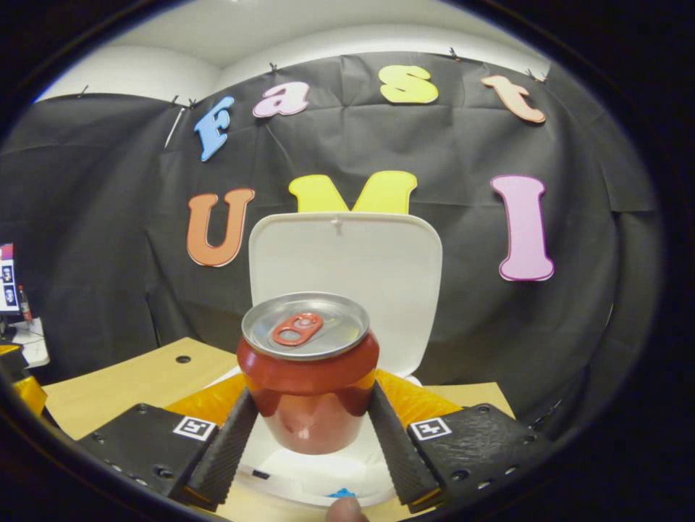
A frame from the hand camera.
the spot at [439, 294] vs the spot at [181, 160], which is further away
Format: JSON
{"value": "spot at [181, 160]"}
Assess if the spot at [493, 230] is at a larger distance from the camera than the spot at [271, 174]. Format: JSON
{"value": false}
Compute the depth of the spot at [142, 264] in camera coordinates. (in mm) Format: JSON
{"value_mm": 724}
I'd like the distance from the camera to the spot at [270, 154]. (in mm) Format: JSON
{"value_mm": 649}
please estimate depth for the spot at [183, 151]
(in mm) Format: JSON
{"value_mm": 739}
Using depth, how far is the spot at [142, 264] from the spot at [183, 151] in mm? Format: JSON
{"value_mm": 617}
